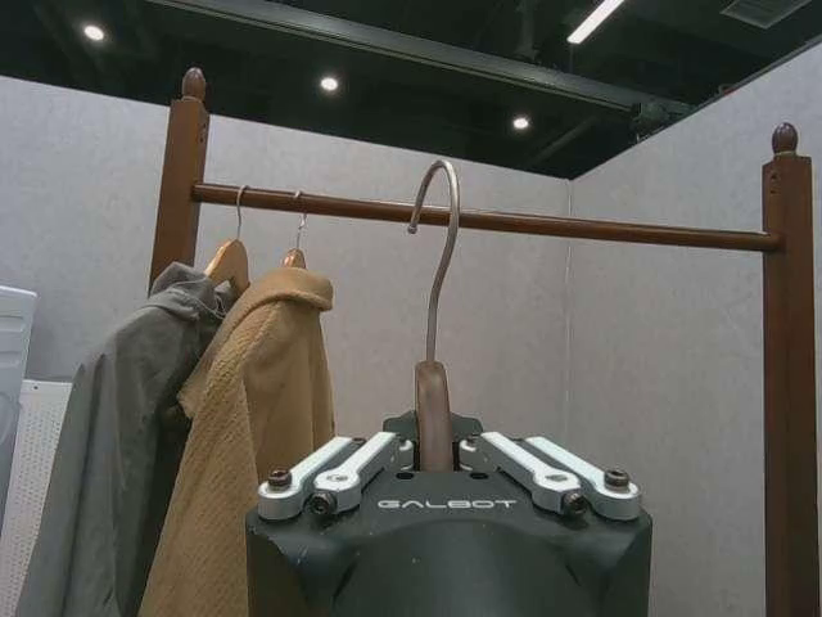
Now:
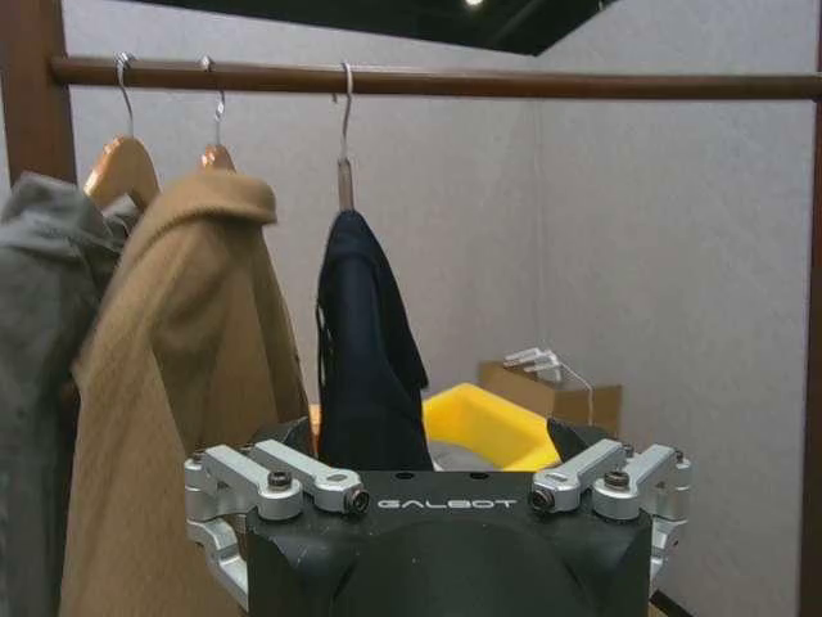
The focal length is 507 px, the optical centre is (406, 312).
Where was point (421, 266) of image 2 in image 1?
[455, 359]
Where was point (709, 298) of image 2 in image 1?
[726, 413]
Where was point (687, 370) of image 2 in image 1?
[706, 483]
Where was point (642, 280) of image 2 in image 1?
[662, 390]
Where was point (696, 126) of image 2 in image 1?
[712, 253]
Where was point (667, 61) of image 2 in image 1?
[685, 195]
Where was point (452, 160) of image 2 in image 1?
[491, 263]
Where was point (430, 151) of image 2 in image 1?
[471, 254]
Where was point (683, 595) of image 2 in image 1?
out of view
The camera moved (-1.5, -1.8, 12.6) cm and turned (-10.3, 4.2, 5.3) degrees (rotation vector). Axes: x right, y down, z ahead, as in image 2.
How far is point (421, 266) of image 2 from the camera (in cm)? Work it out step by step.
Match in image 1: (455, 359)
Lens distortion: small
Without the rotation = (455, 359) rotated by (10.3, -4.2, -5.3) degrees = (418, 265)
Shift in x = 418 - 421 = -3 px, too small to triangulate
Depth: about 219.2 cm
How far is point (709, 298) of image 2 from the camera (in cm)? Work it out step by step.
Match in image 1: (726, 413)
Lens distortion: small
Without the rotation = (726, 413) rotated by (10.3, -4.2, -5.3) degrees = (676, 292)
Shift in x = 676 - 709 = -33 px
Pixels from centre = 676 - 406 = 270 px
Depth = (focal length * move right - pixels from centre * move ahead) / shift = (507 * (-1.5) - 270 * 12.6) / (-33) = (-760.5 - 3402) / (-33) = -4162.5 / (-33) = 126.1 cm
